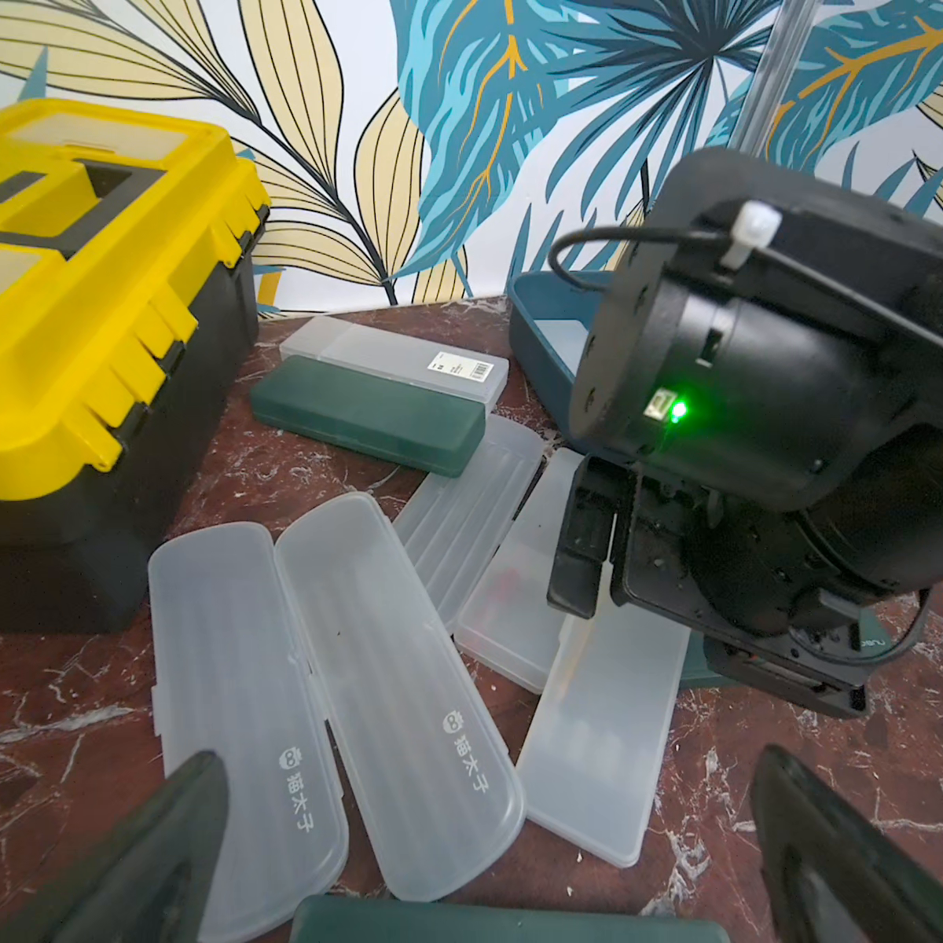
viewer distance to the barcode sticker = 0.497 m
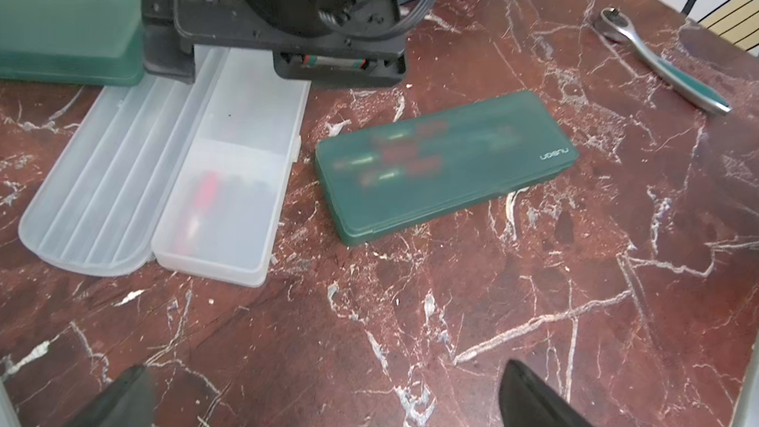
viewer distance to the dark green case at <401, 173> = 0.269 m
